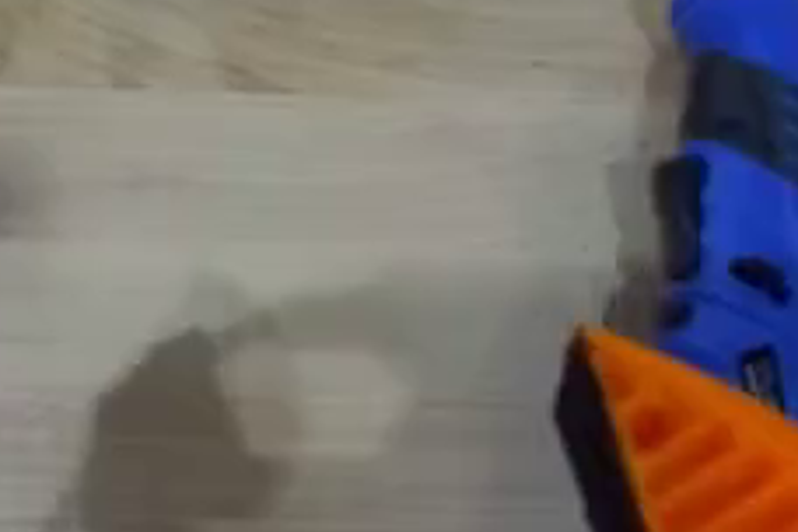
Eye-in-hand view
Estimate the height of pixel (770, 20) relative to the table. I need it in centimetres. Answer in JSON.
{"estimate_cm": 3.6}

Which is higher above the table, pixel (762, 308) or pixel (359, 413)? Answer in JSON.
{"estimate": "pixel (762, 308)"}

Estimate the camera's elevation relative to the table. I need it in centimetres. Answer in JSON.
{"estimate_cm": 38.1}

